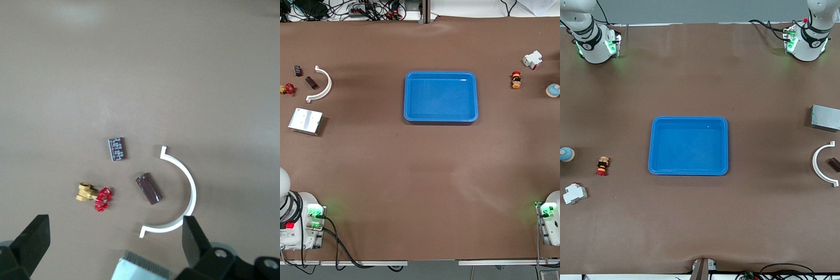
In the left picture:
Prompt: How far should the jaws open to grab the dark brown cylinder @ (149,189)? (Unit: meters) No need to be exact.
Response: Around 0.03 meters, I'd say.

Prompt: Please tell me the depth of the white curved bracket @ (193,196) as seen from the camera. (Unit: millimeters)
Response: Estimated at 453 millimeters.

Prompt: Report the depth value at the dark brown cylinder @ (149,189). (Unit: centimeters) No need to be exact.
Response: Looks like 46 centimeters.

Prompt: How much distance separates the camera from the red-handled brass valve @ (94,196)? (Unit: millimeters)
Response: The depth is 480 millimeters.

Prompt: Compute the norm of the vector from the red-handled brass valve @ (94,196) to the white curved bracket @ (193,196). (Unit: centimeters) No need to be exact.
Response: I get 21 centimeters.

